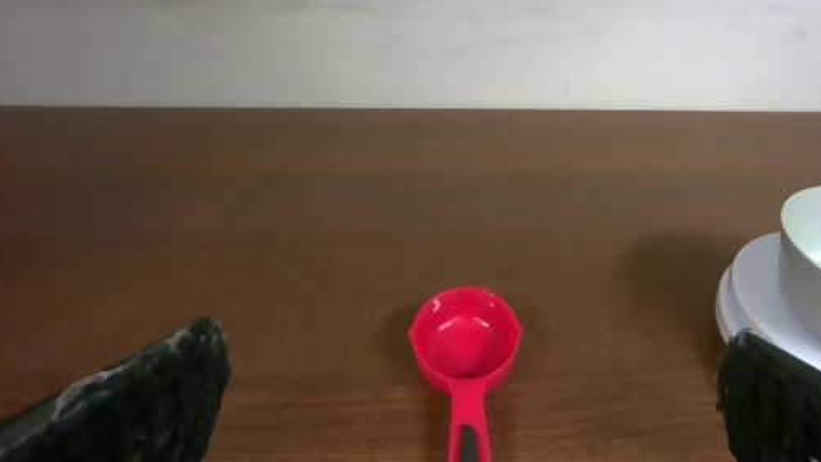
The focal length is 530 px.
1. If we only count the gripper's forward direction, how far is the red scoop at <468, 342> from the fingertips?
about 15.8 cm
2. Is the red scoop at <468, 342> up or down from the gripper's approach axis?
down
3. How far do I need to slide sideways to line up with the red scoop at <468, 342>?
left by 0.8 cm
